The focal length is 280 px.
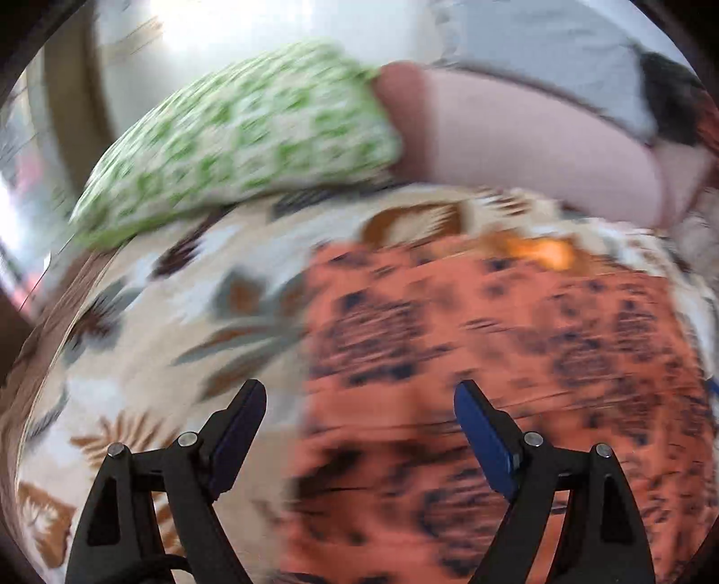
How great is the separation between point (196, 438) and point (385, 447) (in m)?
0.117

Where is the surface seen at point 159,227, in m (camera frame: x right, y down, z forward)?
(-0.298, -0.122, 0.322)

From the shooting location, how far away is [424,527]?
11.9 centimetres

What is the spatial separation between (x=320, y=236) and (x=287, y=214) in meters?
0.062

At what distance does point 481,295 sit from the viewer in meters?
0.217

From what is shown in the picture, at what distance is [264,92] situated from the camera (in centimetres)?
25.7

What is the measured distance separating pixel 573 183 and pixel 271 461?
62.2 cm

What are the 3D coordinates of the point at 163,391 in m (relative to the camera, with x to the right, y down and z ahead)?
(-0.160, 0.067, 0.178)

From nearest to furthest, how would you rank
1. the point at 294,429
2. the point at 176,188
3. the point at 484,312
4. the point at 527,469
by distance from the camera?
the point at 527,469 < the point at 294,429 < the point at 484,312 < the point at 176,188

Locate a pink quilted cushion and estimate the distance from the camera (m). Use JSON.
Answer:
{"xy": [517, 134], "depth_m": 0.353}

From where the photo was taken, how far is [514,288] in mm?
222

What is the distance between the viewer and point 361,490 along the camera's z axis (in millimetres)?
134

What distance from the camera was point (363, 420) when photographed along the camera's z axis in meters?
0.162

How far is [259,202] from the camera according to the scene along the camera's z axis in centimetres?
33.6

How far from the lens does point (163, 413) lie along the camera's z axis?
0.166 m

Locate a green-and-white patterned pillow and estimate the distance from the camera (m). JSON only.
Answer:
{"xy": [247, 143], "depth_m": 0.269}

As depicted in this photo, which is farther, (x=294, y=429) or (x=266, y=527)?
(x=294, y=429)

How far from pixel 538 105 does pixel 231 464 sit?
64.9cm

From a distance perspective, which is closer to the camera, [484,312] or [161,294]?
[484,312]
